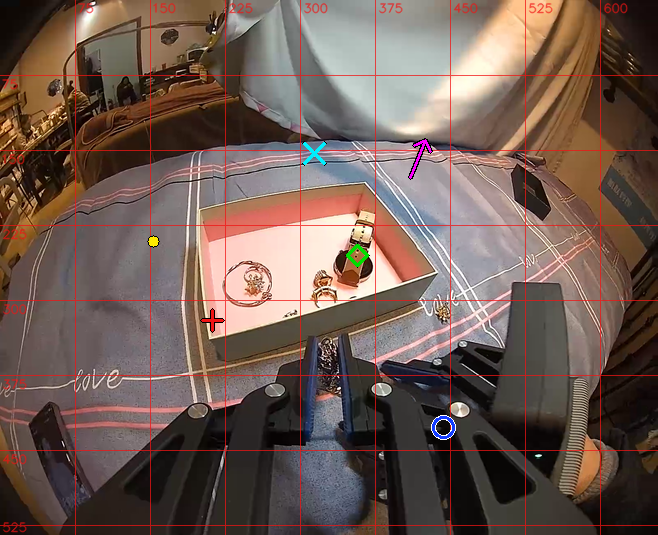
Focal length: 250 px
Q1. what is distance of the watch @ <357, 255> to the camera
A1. 231 millimeters

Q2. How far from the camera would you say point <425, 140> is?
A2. 512 millimeters

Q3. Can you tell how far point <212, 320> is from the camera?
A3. 179 millimeters

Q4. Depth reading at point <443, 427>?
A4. 64 millimeters

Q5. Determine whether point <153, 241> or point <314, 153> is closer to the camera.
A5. point <153, 241>

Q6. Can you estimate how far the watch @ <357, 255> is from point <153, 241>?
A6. 245 millimeters

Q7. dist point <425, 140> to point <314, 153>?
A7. 302 millimeters

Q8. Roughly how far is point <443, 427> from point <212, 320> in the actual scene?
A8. 171 millimeters

